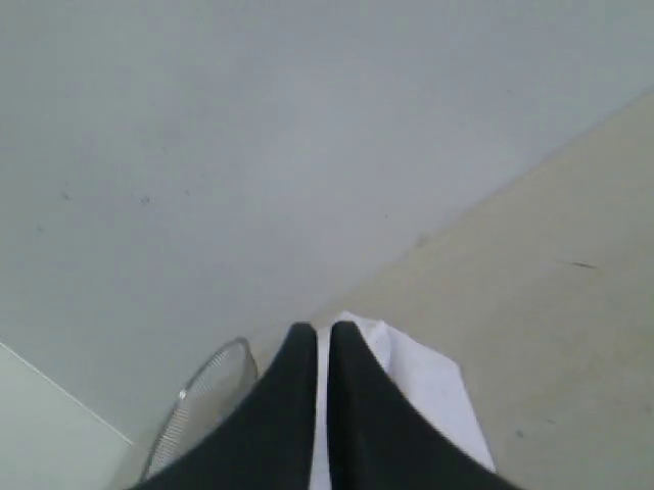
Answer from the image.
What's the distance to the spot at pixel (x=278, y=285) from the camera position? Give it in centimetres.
74.1 cm

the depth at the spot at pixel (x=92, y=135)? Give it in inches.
25.3 in

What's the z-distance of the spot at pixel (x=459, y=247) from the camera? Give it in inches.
24.9 in

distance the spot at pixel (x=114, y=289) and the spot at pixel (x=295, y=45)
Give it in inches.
18.0 in

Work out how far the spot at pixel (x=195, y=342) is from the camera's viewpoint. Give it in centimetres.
80.7 cm

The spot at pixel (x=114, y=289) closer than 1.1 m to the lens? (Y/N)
Y

